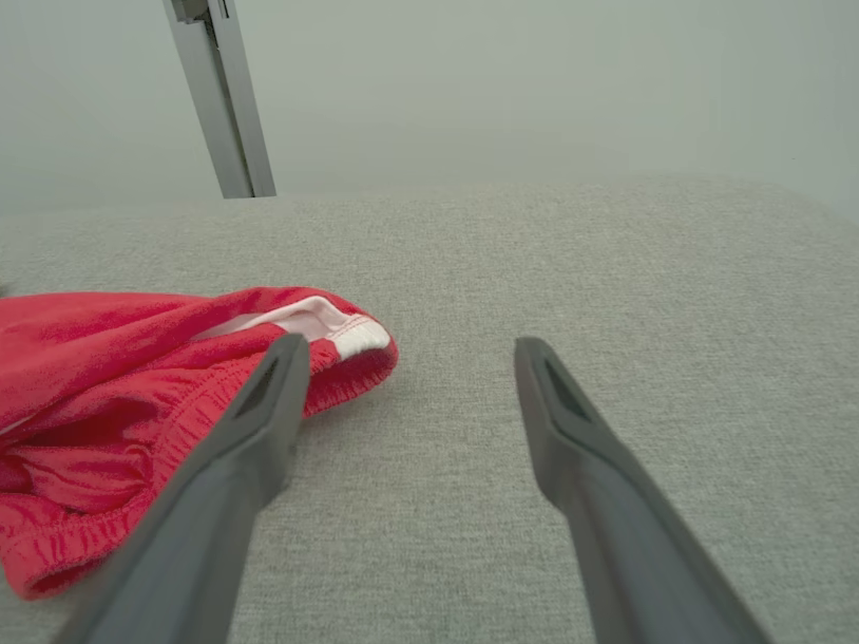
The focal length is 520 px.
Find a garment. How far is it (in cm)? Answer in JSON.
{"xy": [24, 405], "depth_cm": 16.3}
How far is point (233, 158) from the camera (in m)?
0.712
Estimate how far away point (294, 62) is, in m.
0.634
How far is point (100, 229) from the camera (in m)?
0.391
